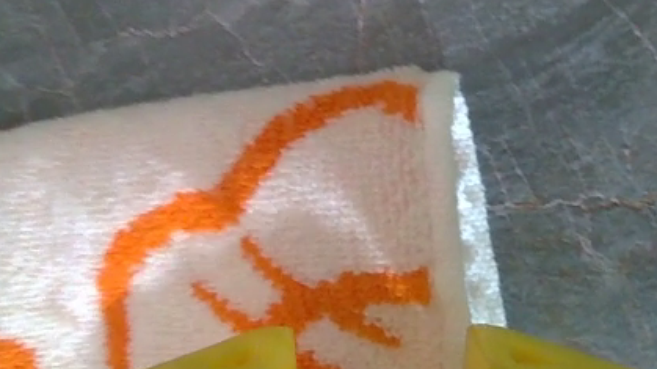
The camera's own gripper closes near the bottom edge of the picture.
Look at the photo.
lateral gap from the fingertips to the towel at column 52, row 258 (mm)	left 69
